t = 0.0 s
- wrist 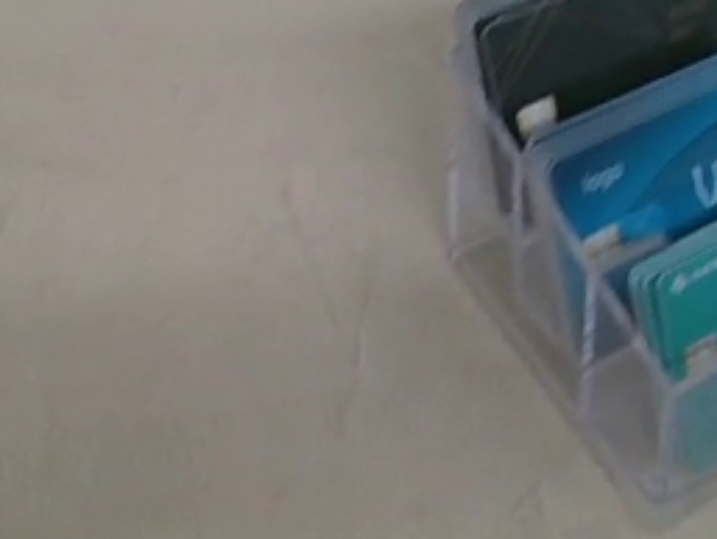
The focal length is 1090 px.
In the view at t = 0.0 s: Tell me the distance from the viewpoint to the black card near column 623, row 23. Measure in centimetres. 28.3
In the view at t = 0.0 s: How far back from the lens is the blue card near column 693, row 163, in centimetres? 28.1
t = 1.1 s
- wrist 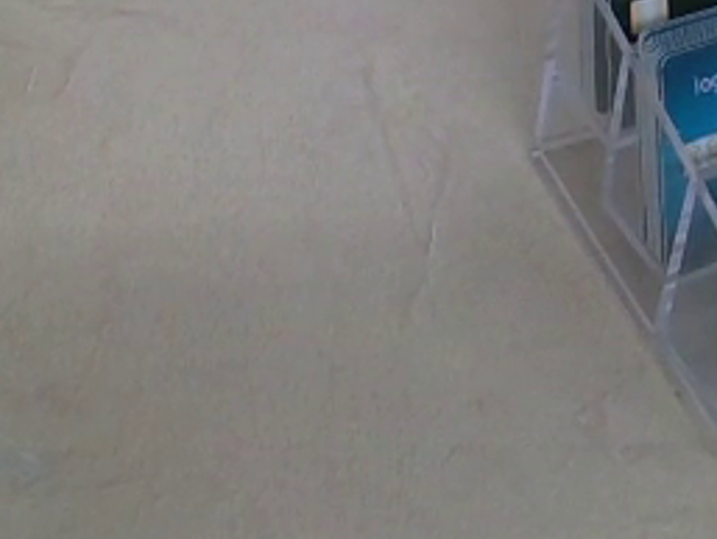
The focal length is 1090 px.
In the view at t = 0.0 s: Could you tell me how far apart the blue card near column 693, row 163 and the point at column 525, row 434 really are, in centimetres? 8.3
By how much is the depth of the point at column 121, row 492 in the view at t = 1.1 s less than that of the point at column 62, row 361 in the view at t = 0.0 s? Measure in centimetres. 4.7
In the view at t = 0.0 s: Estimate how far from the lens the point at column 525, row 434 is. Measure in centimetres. 29.1
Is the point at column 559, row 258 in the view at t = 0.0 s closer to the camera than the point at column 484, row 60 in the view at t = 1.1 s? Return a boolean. True
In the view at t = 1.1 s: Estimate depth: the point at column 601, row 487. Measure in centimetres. 26.0
